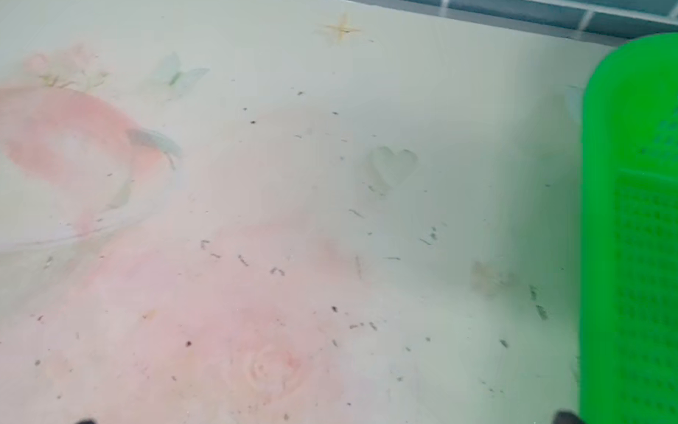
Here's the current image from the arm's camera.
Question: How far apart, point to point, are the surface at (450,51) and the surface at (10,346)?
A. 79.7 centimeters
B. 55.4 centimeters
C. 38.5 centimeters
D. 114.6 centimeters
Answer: C. 38.5 centimeters

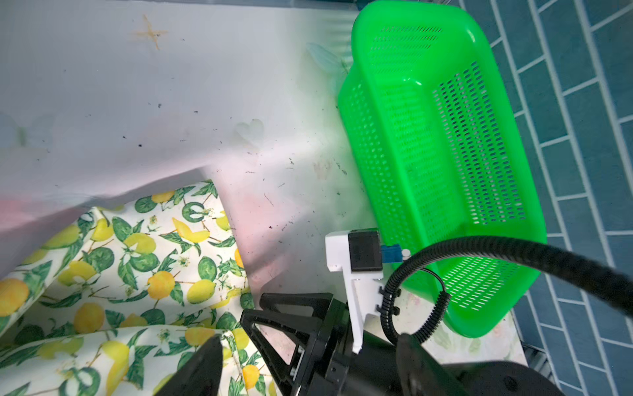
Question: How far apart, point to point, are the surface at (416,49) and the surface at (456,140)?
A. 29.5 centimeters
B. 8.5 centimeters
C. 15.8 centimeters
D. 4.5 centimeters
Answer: C. 15.8 centimeters

